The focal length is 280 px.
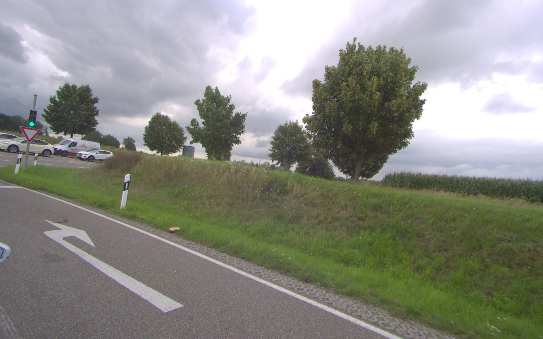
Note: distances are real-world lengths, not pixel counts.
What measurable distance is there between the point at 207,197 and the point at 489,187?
70.1ft

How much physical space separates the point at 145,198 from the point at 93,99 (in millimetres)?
46291

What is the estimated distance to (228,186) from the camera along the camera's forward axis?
10722 mm

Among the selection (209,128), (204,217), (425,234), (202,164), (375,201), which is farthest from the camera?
(209,128)

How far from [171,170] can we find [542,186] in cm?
2355

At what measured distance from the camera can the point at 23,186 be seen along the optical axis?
10.1 metres

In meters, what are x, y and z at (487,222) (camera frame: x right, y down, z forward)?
(4.63, 0.95, 6.01)

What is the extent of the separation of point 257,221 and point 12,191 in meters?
7.83

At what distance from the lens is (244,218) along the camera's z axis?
335 inches

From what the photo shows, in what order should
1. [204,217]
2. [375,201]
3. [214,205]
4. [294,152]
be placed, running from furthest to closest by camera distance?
[294,152] → [214,205] → [204,217] → [375,201]

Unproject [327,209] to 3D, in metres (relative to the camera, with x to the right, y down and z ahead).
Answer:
(1.56, 0.90, 7.99)

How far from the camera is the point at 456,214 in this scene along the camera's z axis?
6452 mm

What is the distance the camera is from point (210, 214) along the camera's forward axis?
906cm

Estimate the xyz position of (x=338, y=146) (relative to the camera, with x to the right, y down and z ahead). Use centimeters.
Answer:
(408, -183, 1737)

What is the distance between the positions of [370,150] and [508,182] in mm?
10979

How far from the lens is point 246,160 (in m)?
12.1

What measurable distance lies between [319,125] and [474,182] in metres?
14.1

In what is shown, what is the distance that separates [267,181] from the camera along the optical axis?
9.85 meters

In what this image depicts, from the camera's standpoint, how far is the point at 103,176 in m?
14.4

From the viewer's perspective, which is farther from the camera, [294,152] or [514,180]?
[294,152]

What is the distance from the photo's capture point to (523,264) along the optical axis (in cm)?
502

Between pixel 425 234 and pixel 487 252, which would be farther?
pixel 425 234
